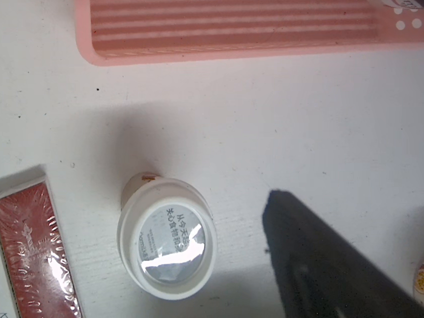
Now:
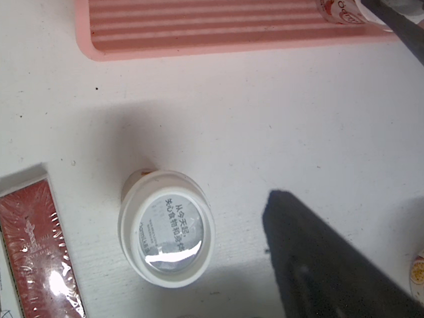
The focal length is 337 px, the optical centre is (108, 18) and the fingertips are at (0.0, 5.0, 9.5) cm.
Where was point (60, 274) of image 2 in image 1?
[58, 277]
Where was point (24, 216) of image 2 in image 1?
[22, 219]
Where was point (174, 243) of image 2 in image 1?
[174, 252]
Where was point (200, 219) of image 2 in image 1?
[202, 229]
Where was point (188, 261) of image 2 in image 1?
[189, 271]
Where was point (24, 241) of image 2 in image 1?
[22, 244]
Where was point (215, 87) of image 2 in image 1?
[220, 89]
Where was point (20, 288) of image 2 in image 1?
[17, 291]
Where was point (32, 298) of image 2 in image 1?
[29, 302]
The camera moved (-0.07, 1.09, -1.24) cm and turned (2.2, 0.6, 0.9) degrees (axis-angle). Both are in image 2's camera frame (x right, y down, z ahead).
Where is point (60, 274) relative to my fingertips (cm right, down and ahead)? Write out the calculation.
Same point in image 1: (58, 277)
Lens distortion: small
With the camera's turn undone = (58, 277) rotated by (-2.2, -0.6, -0.9) degrees = (57, 299)
Shift in y = 299 - 274 = 25 px
Pixels from centre = 299 - 18 = 281 px
Depth = (focal length × move down - pixels from centre × move ahead) / shift = (337 × 1.09 - 281 × (-1.24)) / 25 = (367.33 - (-348.44)) / 25 = 715.77 / 25 = 28.6 cm
Right of the camera ≈ -4.0 cm
Down from the camera ≈ 20.3 cm
Offset = (right, down, depth) - fingertips = (-4.0, 20.3, 28.6) - (0.0, 5.0, 9.5) = (-4.0, 15.3, 19.1) cm
Between the fingers? no
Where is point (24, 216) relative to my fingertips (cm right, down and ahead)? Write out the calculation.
Same point in image 1: (22, 219)
Lens distortion: small
With the camera's turn undone = (22, 219) rotated by (-2.2, -0.6, -0.9) degrees = (19, 239)
Shift in y = 239 - 216 = 23 px
Pixels from centre = 239 - 18 = 221 px
Depth = (focal length × move down - pixels from centre × move ahead) / shift = (337 × 1.09 - 221 × (-1.24)) / 23 = (367.33 - (-274.04)) / 23 = 641.37 / 23 = 27.9 cm
Right of the camera ≈ -6.9 cm
Down from the camera ≈ 15.3 cm
Offset = (right, down, depth) - fingertips = (-6.9, 15.3, 27.9) - (0.0, 5.0, 9.5) = (-6.9, 10.3, 18.4) cm
Between the fingers? no
